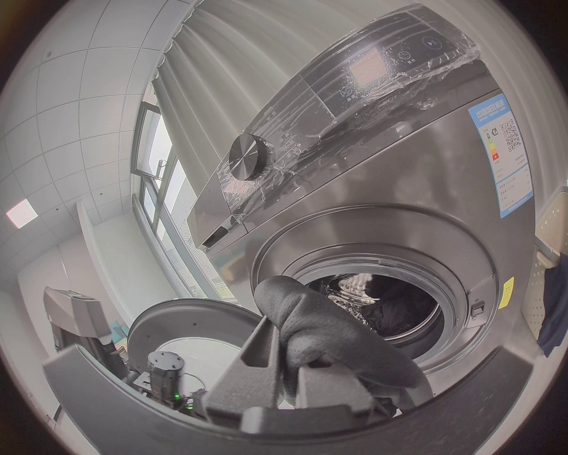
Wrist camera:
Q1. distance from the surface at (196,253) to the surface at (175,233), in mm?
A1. Best guess: 597 mm.

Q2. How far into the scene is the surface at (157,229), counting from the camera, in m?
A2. About 2.752 m.

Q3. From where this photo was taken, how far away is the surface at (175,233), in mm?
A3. About 2321 mm.

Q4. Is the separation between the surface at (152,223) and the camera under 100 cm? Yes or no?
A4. no

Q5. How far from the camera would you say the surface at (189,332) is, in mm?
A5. Approximately 257 mm.

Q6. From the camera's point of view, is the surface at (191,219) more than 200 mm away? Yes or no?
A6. yes

